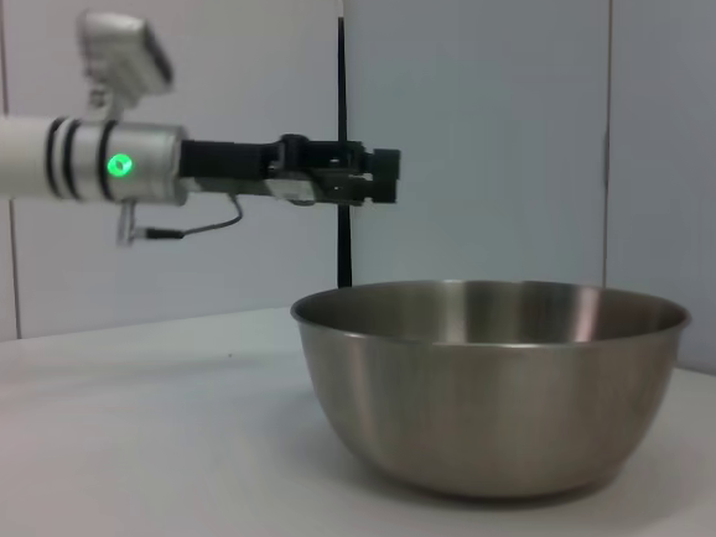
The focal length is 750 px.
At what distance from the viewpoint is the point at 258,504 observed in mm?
382

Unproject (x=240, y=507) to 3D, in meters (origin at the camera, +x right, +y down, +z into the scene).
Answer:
(-0.058, 0.120, 0.379)

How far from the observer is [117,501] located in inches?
15.25

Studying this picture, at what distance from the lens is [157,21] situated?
82.2 cm

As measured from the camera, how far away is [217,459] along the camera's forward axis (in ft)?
1.454

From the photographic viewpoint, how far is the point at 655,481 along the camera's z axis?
0.411 m

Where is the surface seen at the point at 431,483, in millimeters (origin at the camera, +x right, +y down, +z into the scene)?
(37, 107, 377)

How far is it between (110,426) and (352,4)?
2.035 ft

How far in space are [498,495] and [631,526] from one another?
62mm

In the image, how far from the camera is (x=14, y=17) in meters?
0.743

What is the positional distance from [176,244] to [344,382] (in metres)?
0.541

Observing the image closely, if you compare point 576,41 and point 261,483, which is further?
point 576,41

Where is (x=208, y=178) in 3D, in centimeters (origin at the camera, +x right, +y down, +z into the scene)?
(-10.3, -6.2, 51.7)

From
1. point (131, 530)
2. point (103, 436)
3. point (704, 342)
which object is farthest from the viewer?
point (704, 342)

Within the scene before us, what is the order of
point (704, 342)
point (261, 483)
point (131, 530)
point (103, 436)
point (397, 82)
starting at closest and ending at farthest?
point (131, 530), point (261, 483), point (103, 436), point (704, 342), point (397, 82)

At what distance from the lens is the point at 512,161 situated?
0.758 metres

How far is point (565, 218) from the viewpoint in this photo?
0.718m

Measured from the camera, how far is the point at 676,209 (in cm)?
63.3

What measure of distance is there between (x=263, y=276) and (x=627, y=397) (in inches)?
25.39

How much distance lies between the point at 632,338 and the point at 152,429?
31.0cm

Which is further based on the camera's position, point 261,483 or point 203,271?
point 203,271

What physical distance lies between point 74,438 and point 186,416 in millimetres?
74

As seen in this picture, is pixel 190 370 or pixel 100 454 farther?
pixel 190 370
